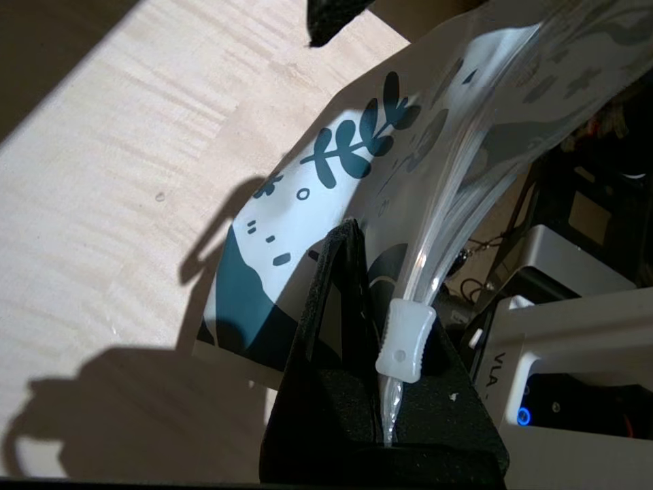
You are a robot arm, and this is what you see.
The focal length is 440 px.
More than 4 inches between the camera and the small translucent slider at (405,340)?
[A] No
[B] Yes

A

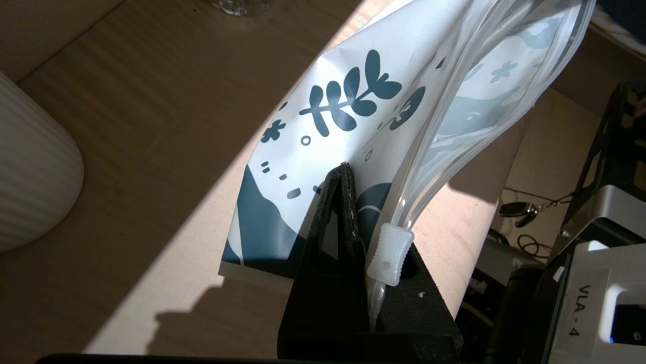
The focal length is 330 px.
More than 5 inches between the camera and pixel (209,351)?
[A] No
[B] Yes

B

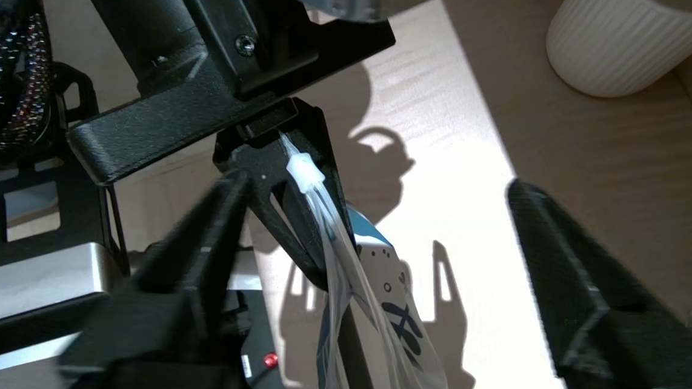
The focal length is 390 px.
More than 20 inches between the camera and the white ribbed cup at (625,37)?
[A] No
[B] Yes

A

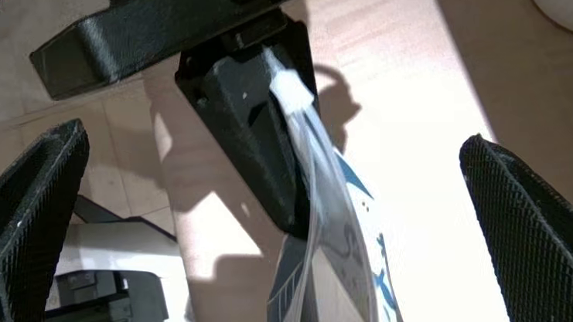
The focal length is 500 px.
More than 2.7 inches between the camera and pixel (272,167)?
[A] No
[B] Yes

B

